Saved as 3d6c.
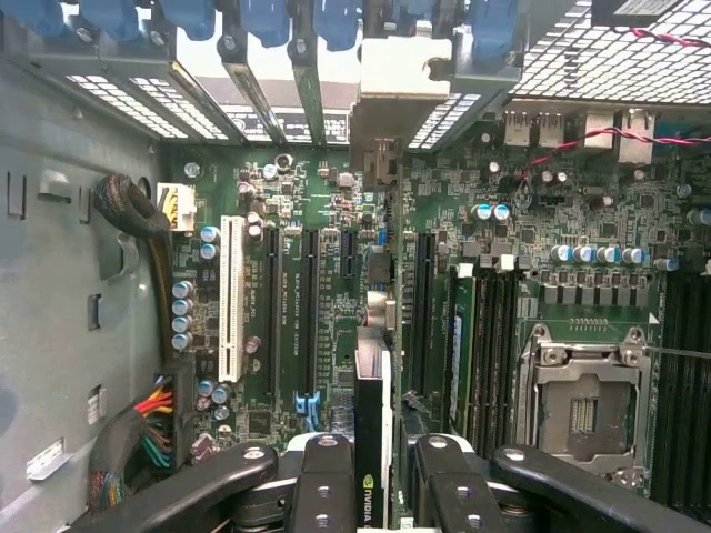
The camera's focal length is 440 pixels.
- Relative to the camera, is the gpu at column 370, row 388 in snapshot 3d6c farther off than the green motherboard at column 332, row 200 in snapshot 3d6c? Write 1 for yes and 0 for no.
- 0
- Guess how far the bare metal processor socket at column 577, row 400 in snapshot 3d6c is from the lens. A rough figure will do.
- approximately 25 centimetres
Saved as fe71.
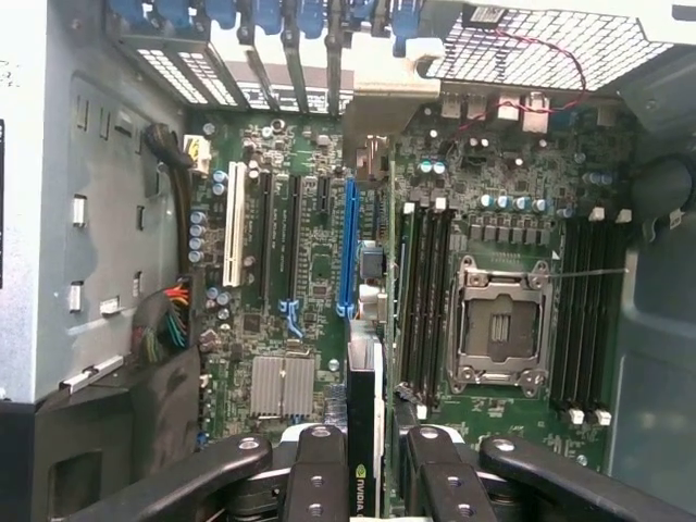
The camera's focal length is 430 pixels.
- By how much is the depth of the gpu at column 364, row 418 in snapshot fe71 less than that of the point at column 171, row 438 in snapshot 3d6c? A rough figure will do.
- 9 centimetres
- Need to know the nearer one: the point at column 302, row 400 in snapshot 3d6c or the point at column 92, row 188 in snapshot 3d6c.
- the point at column 92, row 188 in snapshot 3d6c
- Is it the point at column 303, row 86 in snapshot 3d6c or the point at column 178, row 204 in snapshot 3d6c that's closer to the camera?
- the point at column 303, row 86 in snapshot 3d6c
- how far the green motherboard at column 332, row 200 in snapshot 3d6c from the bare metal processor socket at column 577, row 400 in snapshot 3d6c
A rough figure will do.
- approximately 18 centimetres
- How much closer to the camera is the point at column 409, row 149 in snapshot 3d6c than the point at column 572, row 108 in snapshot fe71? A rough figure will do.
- 7 centimetres
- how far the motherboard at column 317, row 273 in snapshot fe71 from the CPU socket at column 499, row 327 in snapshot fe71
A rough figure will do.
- approximately 14 centimetres
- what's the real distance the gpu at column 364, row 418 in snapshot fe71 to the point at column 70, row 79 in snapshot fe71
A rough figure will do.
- approximately 18 centimetres
